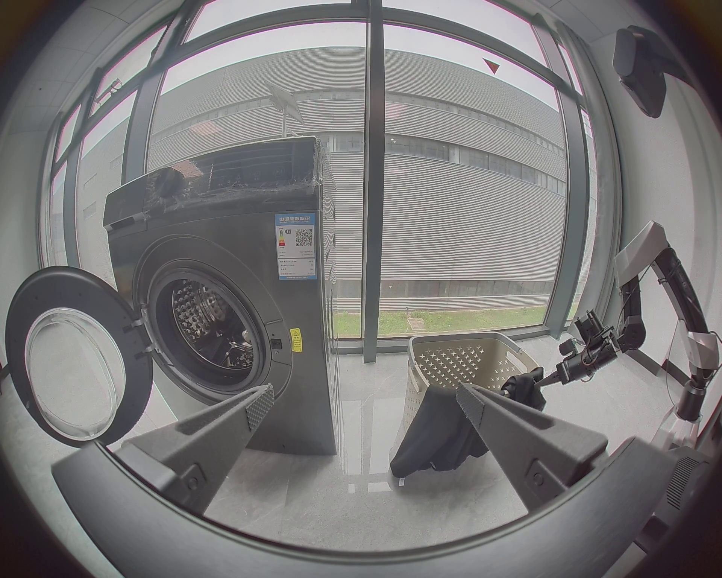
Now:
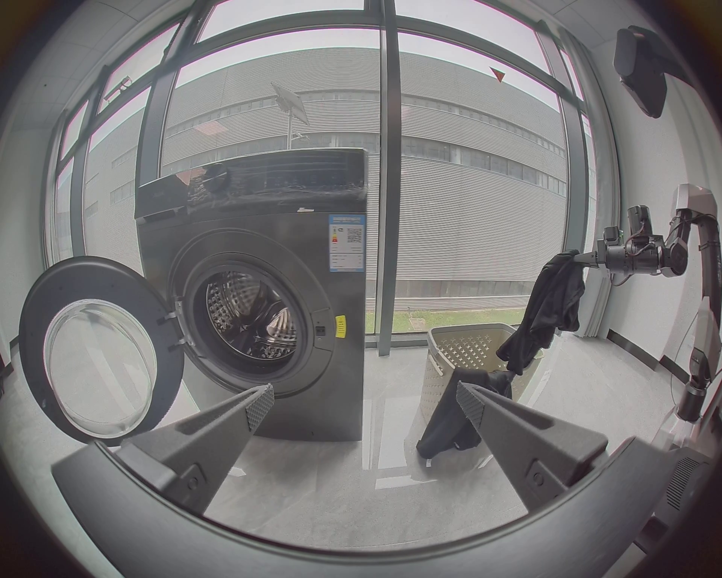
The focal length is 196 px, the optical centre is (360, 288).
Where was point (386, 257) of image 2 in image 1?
[369, 258]
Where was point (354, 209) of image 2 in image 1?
[303, 207]
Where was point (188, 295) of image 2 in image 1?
[151, 303]
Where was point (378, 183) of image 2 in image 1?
[362, 182]
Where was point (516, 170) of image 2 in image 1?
[513, 165]
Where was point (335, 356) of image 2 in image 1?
[294, 371]
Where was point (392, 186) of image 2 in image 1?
[374, 183]
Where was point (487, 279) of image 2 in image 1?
[481, 281]
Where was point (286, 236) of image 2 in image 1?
[232, 241]
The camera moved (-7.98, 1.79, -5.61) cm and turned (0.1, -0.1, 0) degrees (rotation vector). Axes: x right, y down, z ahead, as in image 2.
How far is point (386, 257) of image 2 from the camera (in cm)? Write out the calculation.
Same point in image 1: (369, 258)
Lens distortion: small
Without the rotation = (369, 258) rotated by (-0.1, 0.1, 0) degrees = (369, 258)
Shift in x = 369 - 386 = -17 px
Pixels from centre = 369 - 360 = 9 px
Depth = (focal length * move right - pixels from centre * move ahead) / shift = (196 * (-7.98) - 9 * (-5.61)) / (-17) = (-1564.08 - (-50.49)) / (-17) = -1513.59 / (-17) = 89.0 cm
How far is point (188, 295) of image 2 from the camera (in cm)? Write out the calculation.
Same point in image 1: (151, 303)
Lens distortion: too large to triangulate
Estimated depth: about 38.7 cm
